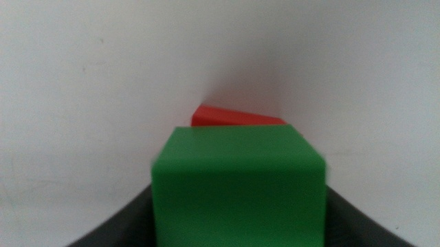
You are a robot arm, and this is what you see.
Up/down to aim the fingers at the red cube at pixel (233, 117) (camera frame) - Up.
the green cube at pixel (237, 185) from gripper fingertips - 39 mm.
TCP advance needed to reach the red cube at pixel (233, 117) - 63 mm.
